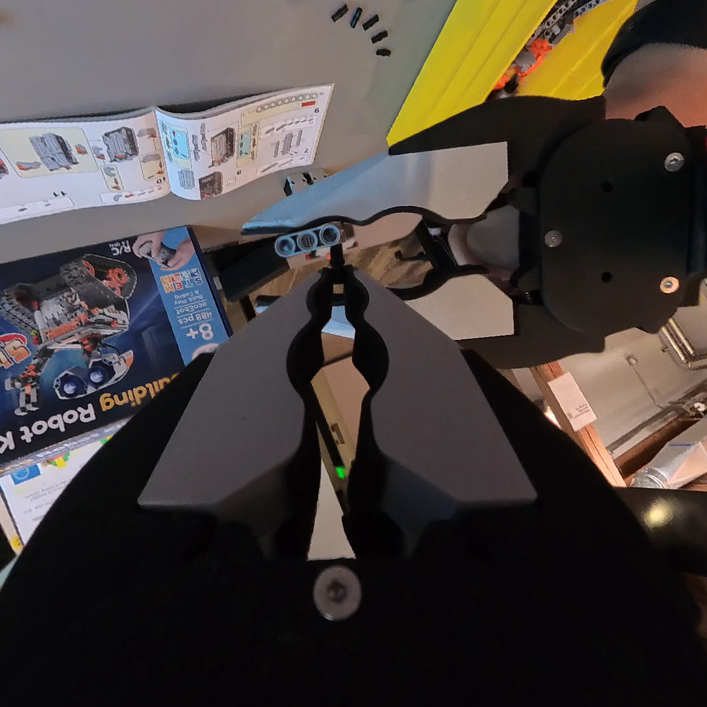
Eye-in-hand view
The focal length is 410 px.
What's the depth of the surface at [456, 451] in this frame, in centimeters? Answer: 8 centimeters.
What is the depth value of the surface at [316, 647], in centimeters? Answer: 5 centimeters.
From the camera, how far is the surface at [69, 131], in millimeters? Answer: 323 millimeters.
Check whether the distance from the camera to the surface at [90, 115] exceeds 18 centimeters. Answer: Yes.
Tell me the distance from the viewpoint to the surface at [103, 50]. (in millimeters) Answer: 277 millimeters.
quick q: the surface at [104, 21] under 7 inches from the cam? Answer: No.
